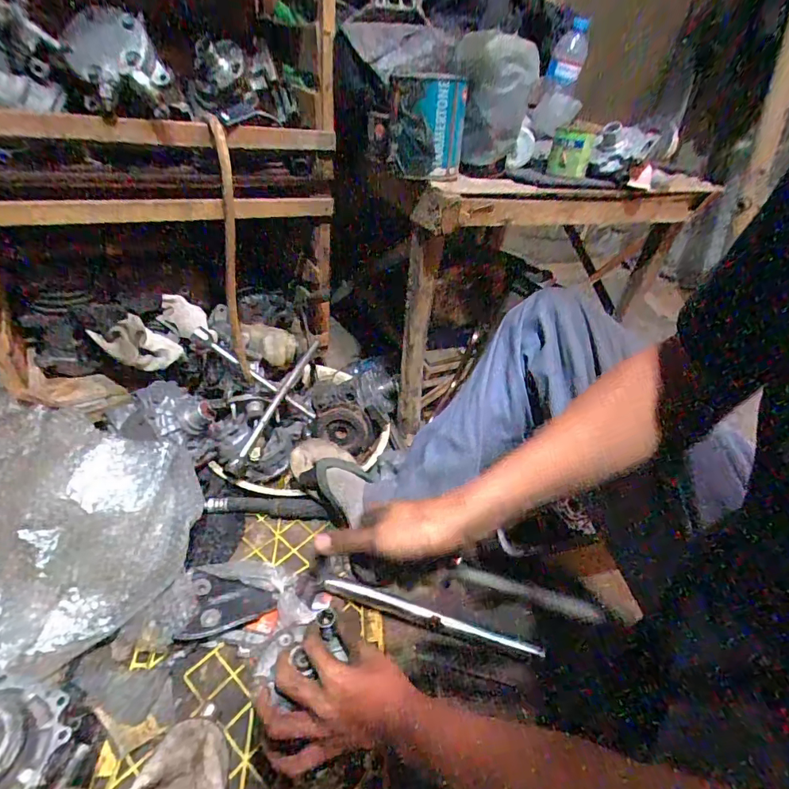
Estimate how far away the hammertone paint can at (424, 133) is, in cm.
65.0
